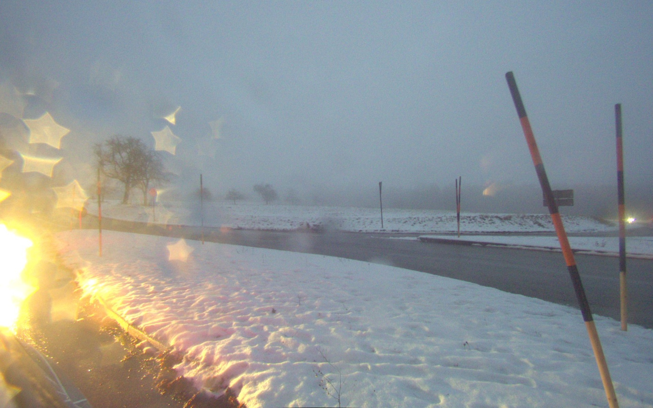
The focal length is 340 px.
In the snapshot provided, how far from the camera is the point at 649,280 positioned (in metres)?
6.58

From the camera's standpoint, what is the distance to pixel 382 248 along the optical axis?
36.1 ft

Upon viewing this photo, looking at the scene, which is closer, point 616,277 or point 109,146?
point 616,277

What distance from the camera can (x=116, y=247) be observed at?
33.9 feet

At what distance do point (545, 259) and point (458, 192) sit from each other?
4871 mm

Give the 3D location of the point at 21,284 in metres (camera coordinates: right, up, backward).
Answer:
(-5.88, -1.55, -6.66)

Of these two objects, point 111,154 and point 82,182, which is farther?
point 111,154

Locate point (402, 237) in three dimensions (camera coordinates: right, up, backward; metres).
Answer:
(3.80, -1.58, -15.99)

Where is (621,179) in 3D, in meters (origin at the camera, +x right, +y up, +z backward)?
(2.98, 0.22, -3.37)

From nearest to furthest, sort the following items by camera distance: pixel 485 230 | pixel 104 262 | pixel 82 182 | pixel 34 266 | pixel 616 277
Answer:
pixel 616 277 → pixel 104 262 → pixel 34 266 → pixel 485 230 → pixel 82 182

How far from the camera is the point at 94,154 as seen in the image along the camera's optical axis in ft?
154

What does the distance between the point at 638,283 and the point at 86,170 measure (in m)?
54.8

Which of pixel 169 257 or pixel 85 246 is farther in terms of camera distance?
pixel 85 246

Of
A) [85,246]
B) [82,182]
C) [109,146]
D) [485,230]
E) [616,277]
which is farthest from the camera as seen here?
[109,146]

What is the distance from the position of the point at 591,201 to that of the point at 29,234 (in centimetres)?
2333

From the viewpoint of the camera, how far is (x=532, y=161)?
87.2 inches

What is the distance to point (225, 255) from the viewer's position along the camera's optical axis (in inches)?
323

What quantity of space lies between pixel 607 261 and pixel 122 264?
11.6 metres

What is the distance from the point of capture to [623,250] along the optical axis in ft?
31.4

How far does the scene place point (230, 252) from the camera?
858cm

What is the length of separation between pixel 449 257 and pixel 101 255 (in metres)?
9.11

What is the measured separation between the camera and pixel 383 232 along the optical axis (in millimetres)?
19550

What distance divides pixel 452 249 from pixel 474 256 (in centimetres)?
117
